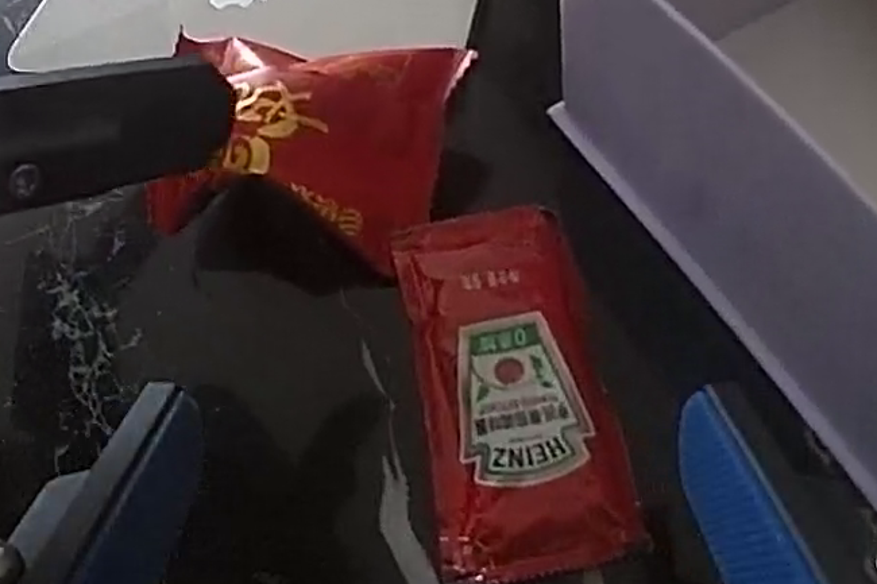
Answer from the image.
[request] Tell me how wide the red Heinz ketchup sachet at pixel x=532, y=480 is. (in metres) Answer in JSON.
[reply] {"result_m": 0.03}
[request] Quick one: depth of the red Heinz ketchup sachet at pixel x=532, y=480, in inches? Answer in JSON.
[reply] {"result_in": 6}
